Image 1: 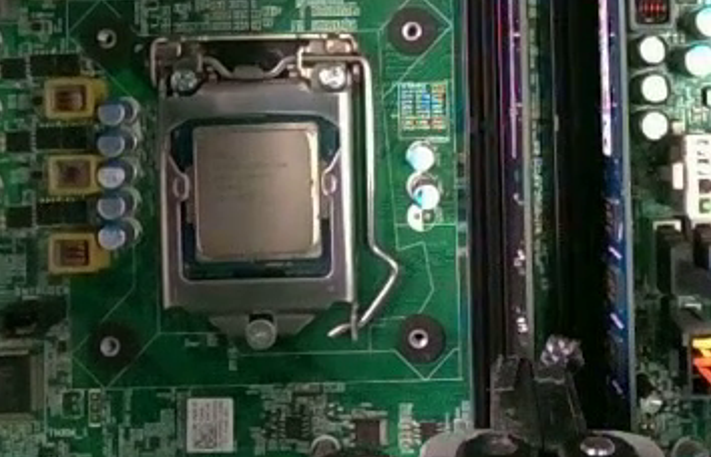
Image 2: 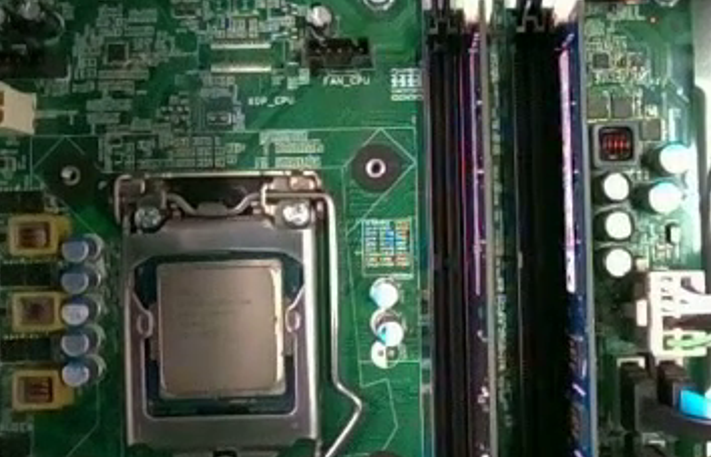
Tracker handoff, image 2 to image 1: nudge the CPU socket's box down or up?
up
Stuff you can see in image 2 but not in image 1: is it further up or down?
up
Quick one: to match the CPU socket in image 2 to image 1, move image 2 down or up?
up
